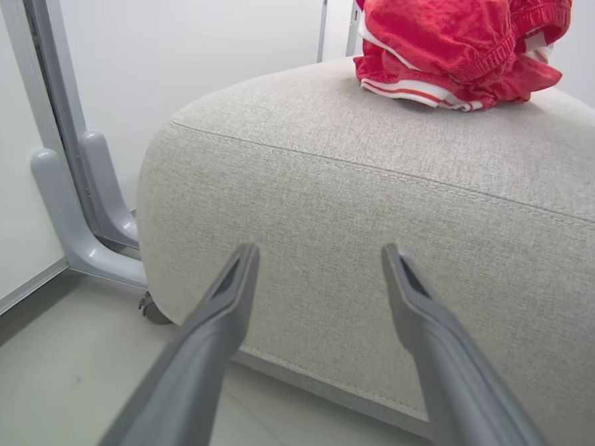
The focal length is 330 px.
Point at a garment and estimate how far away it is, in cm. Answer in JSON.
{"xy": [456, 52], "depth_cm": 24.7}
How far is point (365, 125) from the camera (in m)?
0.27
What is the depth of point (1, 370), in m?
0.41
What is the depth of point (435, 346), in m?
0.07
